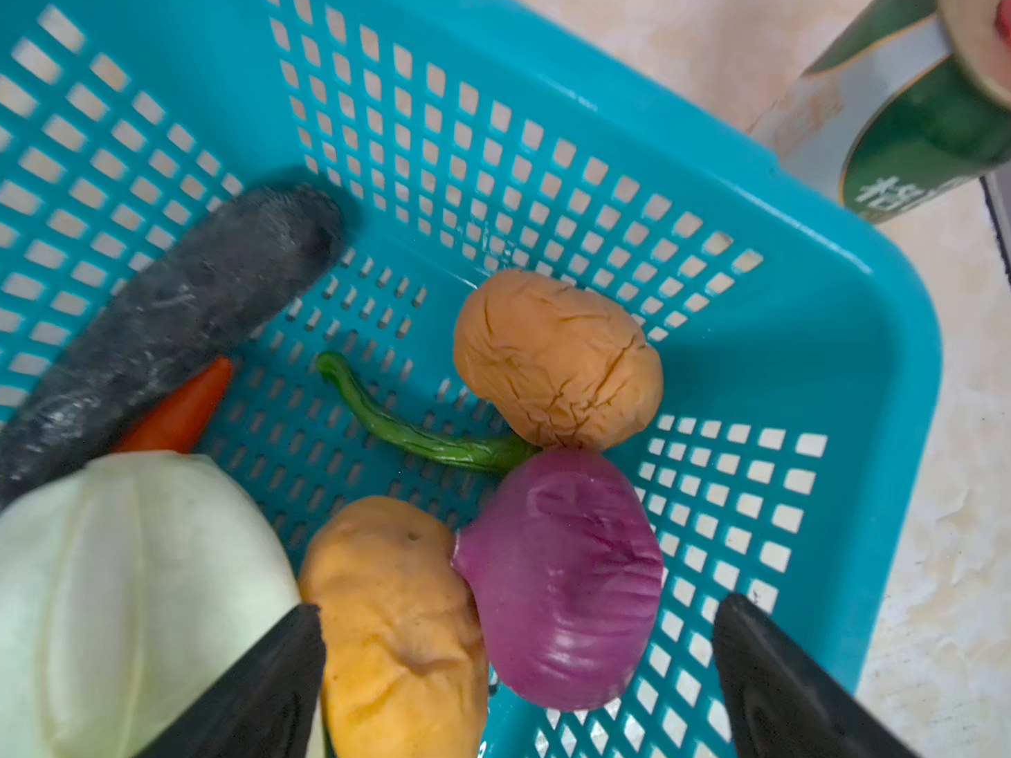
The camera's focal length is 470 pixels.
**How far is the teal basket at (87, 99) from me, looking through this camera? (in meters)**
Maybe 0.134 meters.

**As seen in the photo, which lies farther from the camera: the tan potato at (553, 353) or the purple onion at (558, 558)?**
I'd go with the tan potato.

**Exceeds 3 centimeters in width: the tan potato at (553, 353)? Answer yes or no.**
Yes.

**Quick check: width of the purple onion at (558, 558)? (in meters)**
About 0.057 meters across.

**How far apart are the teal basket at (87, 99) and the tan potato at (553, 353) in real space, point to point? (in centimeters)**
approx 15.4 centimeters

